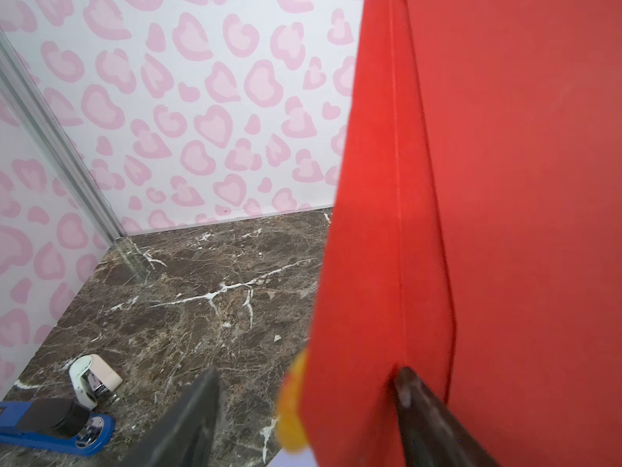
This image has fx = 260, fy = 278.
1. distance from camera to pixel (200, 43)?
42 cm
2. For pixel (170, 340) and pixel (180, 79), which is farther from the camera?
pixel (180, 79)
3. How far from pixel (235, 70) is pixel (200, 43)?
6 cm
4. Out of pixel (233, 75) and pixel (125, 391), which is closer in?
pixel (125, 391)
